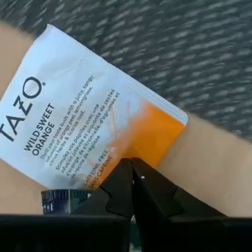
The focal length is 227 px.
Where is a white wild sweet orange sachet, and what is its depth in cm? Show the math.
Position in the image: (80, 122)
Endpoints: (43, 185), (119, 69)
Apparent size = √((119 − 43)² + (185 − 69)²) = 139 px
Real size ≈ 6.9 cm
Depth = focal length × real size ÷ apparent size = 227 × 6.9 ÷ 139 = 11.3 cm
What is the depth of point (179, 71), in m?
0.108
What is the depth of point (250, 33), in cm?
10.4
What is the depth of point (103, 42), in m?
0.108
